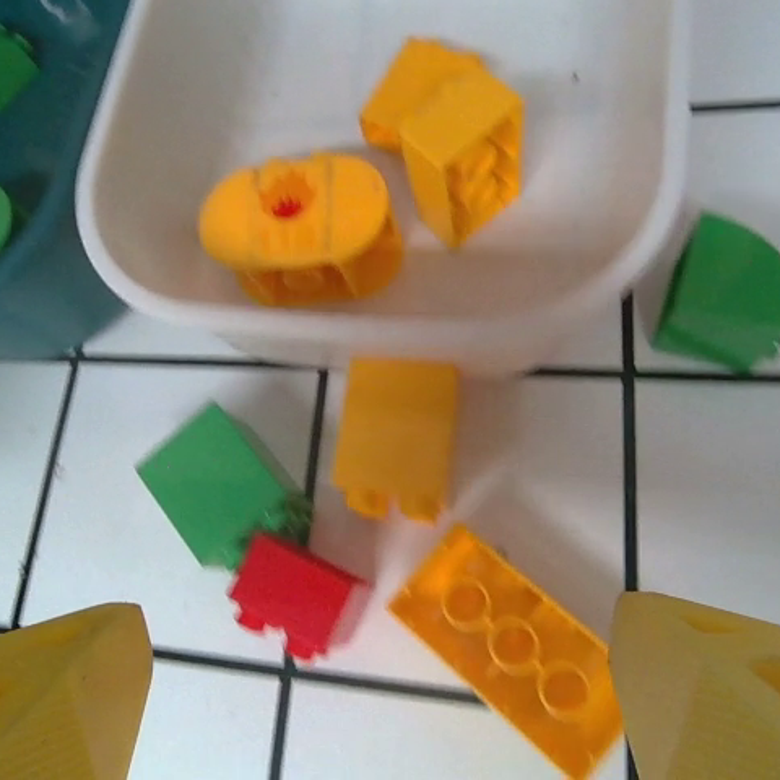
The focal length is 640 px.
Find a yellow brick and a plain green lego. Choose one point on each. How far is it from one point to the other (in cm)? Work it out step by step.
Yellow brick: pixel (462, 138), depth: about 18.3 cm
Plain green lego: pixel (732, 309), depth: about 17.2 cm
Gap across the image: about 8.7 cm
Depth gap = 18.3 - 17.2 = 1.1 cm
Total distance = sqrt(gap across the image^2 + depth gap^2) = sqrt(8.7^2 + 1.1^2) = 8.8 cm
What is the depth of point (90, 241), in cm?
17.8
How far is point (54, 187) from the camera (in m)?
0.186
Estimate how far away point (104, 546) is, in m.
0.221
